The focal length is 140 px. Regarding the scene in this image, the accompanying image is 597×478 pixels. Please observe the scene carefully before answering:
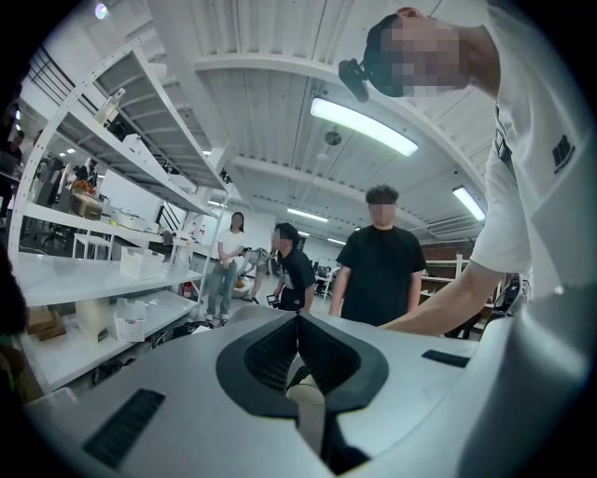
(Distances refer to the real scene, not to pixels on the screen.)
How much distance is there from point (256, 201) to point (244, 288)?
3.12 metres

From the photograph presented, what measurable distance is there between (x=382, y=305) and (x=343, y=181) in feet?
8.93

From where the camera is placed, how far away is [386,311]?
82.3cm

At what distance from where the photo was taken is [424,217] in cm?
309.4

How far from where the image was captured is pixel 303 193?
3.88m

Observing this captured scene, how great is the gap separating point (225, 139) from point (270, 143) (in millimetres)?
846

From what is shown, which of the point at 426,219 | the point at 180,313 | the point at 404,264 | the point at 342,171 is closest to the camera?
the point at 404,264

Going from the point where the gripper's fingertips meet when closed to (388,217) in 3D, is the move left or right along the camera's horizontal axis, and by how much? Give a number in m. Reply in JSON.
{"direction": "right", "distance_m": 0.682}

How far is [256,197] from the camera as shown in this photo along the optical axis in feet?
15.92

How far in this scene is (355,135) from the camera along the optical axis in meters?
1.69

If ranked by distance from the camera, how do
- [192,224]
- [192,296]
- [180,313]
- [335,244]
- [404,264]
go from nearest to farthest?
[404,264]
[180,313]
[192,224]
[192,296]
[335,244]

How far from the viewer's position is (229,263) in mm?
2027

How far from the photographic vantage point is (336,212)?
14.661ft

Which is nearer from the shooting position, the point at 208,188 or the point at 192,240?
the point at 192,240

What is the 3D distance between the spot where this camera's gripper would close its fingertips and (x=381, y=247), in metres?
1.03

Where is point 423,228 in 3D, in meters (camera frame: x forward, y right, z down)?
(3.257, 3.614, -0.341)

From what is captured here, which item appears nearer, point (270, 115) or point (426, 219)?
point (270, 115)

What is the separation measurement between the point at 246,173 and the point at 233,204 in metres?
2.33

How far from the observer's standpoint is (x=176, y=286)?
1788 millimetres

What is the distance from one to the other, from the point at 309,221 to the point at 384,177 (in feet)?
10.49

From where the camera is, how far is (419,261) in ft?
2.77

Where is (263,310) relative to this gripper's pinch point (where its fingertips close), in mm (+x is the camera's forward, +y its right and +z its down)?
(225, -96, 127)

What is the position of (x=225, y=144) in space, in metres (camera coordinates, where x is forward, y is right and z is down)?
(2.181, -1.358, -1.800)

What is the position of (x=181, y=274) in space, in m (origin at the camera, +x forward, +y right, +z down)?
(1.448, -1.452, 0.435)

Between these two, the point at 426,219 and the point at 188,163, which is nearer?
the point at 188,163

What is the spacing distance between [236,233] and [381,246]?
199.8 centimetres

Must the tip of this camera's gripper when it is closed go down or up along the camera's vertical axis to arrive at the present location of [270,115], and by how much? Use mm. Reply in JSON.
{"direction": "up", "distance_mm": 1883}
